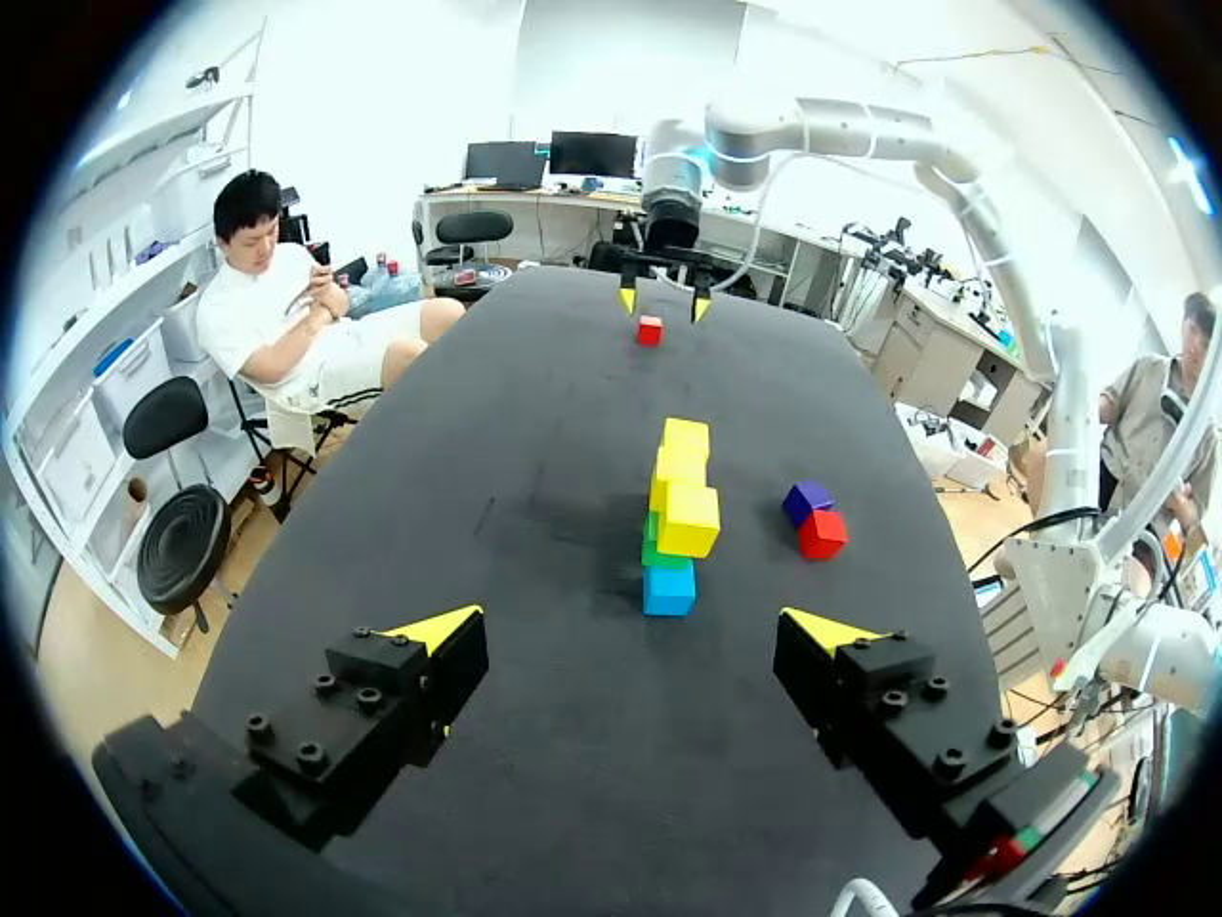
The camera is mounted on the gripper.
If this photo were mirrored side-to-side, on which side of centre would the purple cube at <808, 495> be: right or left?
left
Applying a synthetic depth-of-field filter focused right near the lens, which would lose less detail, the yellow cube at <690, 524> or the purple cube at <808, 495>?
the yellow cube
